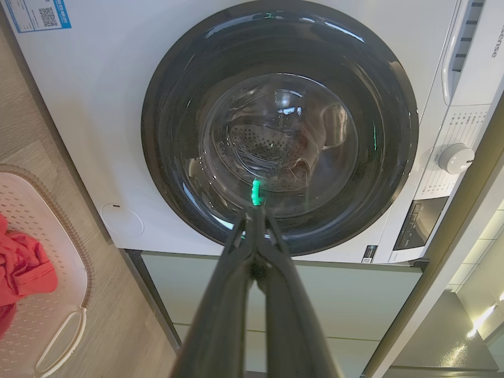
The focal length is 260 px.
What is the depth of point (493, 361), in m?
1.199
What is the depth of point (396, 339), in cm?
80.4
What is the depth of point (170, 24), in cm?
37.3
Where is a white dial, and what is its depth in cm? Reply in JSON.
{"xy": [457, 156], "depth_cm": 41.8}
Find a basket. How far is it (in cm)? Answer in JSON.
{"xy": [0, 189], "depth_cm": 35.1}
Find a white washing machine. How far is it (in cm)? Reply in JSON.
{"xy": [322, 98], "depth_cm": 42.2}
